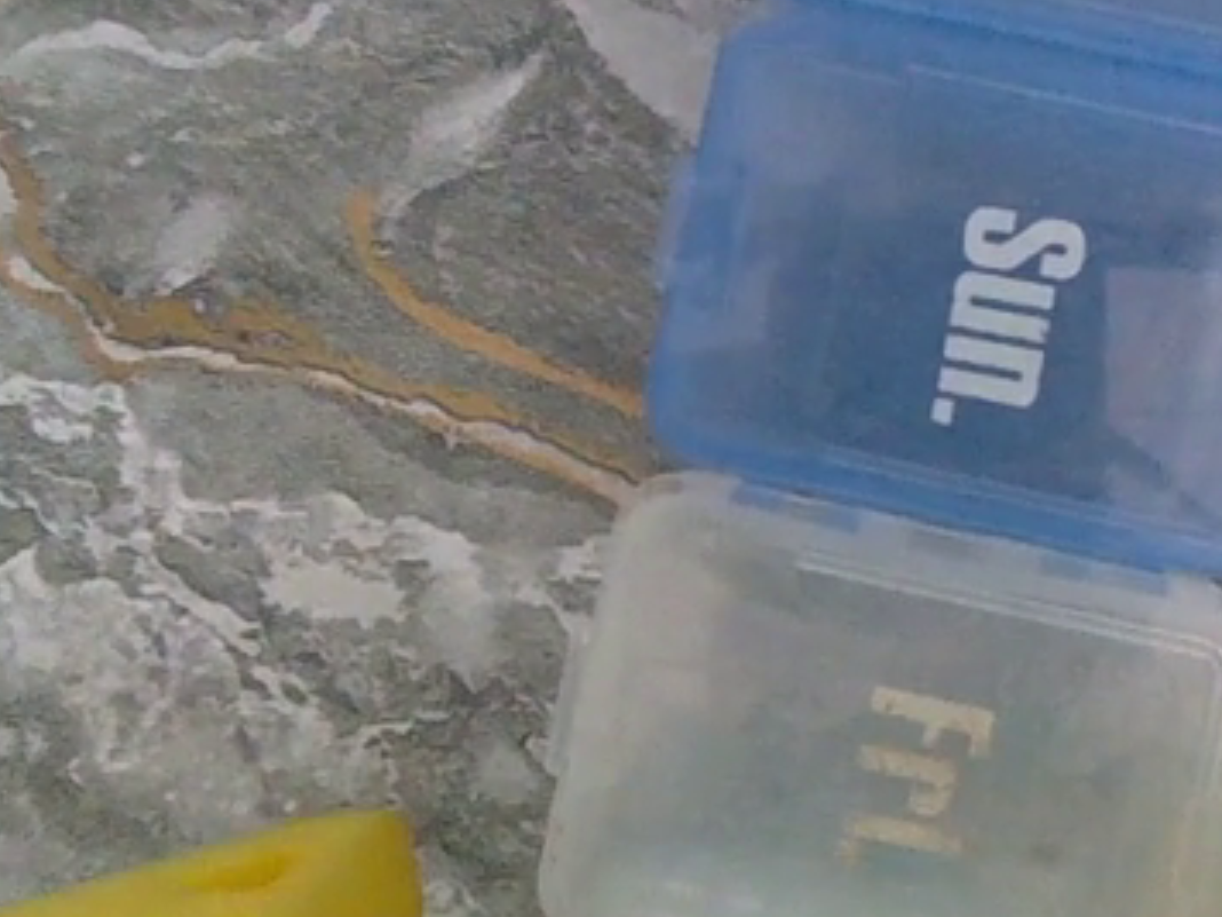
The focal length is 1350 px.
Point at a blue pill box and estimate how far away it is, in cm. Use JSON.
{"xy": [1038, 293], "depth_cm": 7.7}
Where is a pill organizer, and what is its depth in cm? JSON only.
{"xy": [901, 839], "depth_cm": 7.8}
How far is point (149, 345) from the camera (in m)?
0.10
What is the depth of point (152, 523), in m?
0.10
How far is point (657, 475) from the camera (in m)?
0.10
